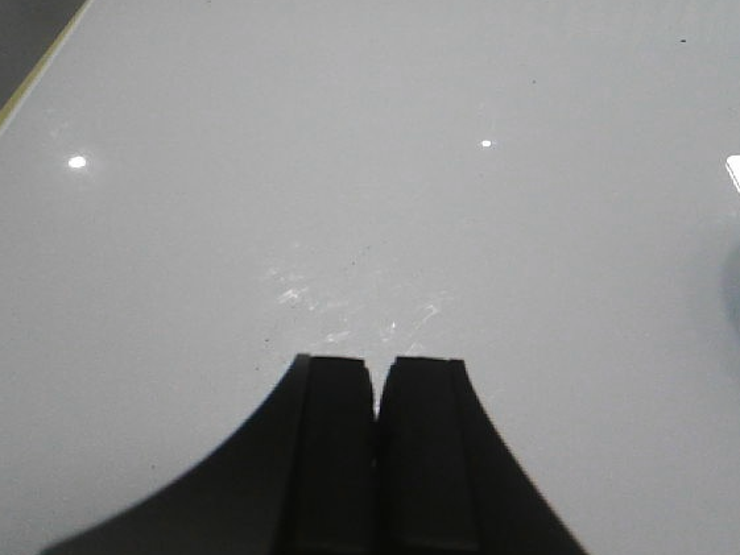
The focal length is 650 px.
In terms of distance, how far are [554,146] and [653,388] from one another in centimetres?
22.2

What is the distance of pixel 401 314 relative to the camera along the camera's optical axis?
0.407 meters

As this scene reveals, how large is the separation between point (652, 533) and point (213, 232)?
330mm

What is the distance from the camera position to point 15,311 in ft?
1.410

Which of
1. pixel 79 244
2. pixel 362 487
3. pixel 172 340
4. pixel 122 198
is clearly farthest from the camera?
pixel 122 198

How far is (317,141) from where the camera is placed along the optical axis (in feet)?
1.751

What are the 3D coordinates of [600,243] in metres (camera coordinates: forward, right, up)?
(0.436, 0.156, 0.023)

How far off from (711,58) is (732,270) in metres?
0.267

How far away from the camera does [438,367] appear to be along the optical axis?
0.114 metres

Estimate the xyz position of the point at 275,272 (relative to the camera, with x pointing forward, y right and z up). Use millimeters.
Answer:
(438, -64, 4)

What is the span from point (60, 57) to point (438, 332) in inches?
19.83

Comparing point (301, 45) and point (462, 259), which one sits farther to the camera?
point (301, 45)

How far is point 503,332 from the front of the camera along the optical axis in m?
0.392

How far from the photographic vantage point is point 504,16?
2.152 feet

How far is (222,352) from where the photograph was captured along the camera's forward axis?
15.61 inches

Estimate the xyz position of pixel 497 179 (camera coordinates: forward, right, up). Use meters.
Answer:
(0.488, 0.097, 0.074)

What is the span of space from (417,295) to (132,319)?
183 millimetres

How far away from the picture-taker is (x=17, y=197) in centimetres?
50.9

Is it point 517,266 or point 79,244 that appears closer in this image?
point 517,266

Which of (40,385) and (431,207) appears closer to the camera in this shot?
(40,385)

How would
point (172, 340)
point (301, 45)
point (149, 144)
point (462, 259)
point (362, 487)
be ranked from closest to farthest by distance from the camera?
point (362, 487), point (172, 340), point (462, 259), point (149, 144), point (301, 45)

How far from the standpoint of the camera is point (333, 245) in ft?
1.483

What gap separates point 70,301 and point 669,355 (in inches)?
14.79
